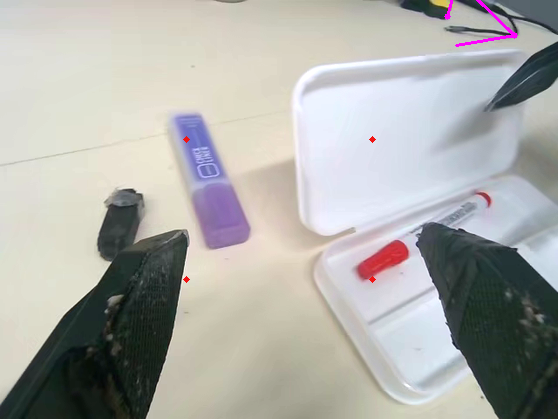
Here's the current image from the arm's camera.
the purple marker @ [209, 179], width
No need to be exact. The width of the purple marker @ [209, 179] is 25mm.
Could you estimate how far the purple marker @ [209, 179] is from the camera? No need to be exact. The z-distance from the camera to the purple marker @ [209, 179] is 215mm.
